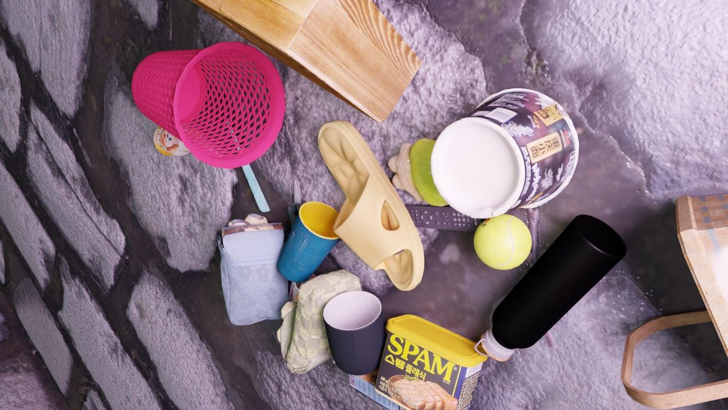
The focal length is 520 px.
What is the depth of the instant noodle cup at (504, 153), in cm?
56.2
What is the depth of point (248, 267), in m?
0.860
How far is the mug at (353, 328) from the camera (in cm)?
77.6
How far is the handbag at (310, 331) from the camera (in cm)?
85.1
